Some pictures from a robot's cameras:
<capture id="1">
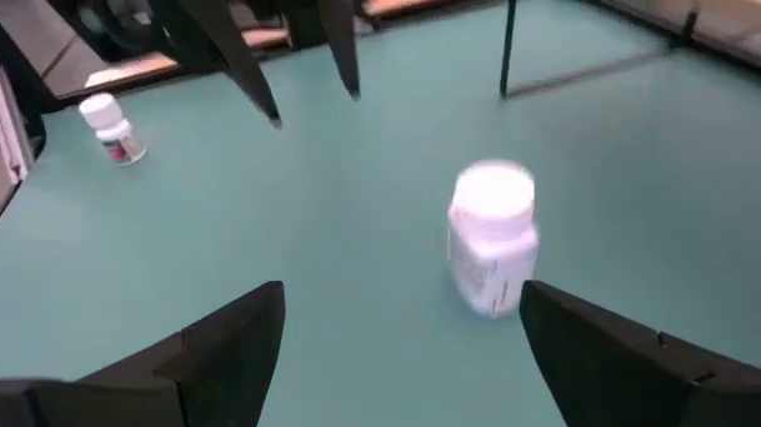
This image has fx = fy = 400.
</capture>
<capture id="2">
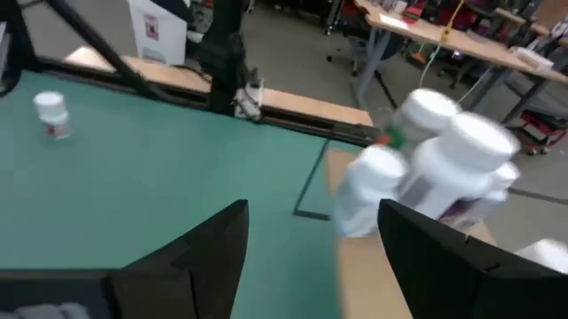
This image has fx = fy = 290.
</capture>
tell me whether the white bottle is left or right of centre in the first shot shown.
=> right
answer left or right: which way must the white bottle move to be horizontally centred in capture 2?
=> left
